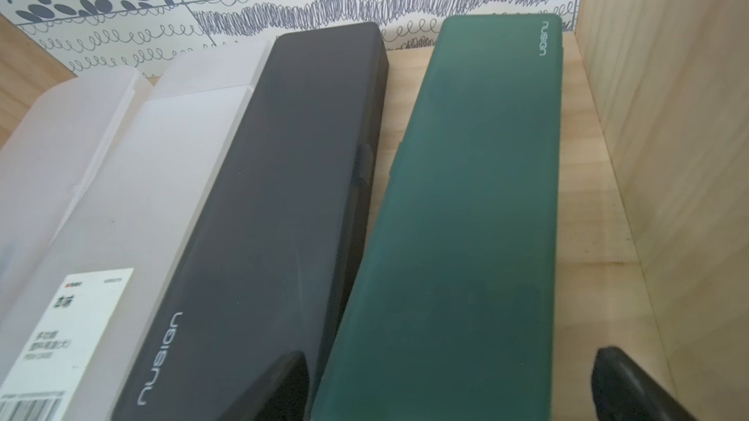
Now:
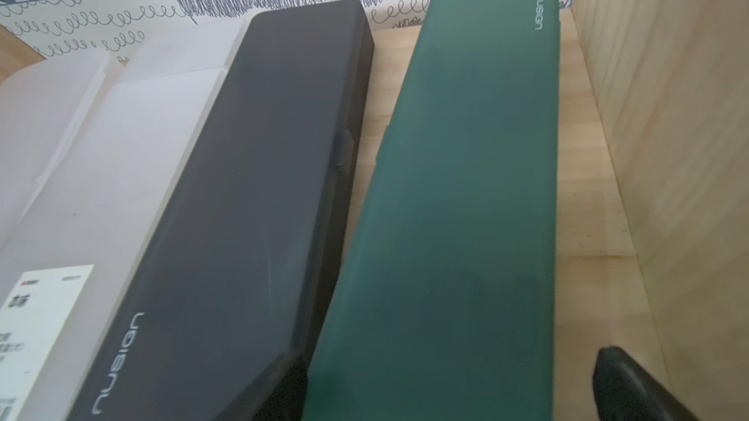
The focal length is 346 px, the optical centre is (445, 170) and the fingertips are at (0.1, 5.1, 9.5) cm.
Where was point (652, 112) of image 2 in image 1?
[652, 129]
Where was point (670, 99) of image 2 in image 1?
[667, 117]
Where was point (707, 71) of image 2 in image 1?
[700, 93]
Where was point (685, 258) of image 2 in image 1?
[685, 259]
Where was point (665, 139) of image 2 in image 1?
[664, 153]
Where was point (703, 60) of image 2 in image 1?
[697, 83]
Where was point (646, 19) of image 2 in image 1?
[645, 45]
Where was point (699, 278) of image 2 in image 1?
[697, 278]
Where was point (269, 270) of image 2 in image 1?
[299, 274]
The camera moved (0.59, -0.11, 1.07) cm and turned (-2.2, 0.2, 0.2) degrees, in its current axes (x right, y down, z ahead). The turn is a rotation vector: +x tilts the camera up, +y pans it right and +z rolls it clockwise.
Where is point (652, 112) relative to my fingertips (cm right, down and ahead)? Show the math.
Same point in image 1: (652, 129)
Lens distortion: small
Corrected for the turn = (652, 129) rotated by (2.2, -0.2, -0.2) degrees = (651, 115)
Parallax in y = 115 − 112 = 3 px, too small to triangulate
Estimated depth ≈ 11.2 cm
Right of the camera = (x − centre x) × depth / focal length = (652 − 445) × 11.2 / 346 = 6.7 cm
Down from the camera = (y − centre y) × depth / focal length = (112 − 170) × 11.2 / 346 = -1.9 cm
Offset = (right, down, depth) − fingertips = (6.7, -1.9, 11.2) − (0.1, 5.1, 9.5) = (6.6, -7.0, 1.7) cm
Would the fingertips close on that exact spot? no
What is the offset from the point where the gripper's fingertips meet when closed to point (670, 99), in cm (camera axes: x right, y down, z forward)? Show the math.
Same point in image 1: (667, 117)
Lens distortion: small
Corrected for the turn = (667, 117) rotated by (2.2, -0.2, -0.2) degrees = (667, 103)
Parallax in y = 103 − 99 = 4 px, too small to triangulate
Estimated depth ≈ 10.0 cm
Right of the camera ≈ 6.5 cm
Down from the camera ≈ -1.9 cm
Offset = (right, down, depth) − fingertips = (6.5, -1.9, 10.0) − (0.1, 5.1, 9.5) = (6.4, -7.0, 0.5) cm
Would the fingertips close on that exact spot? no
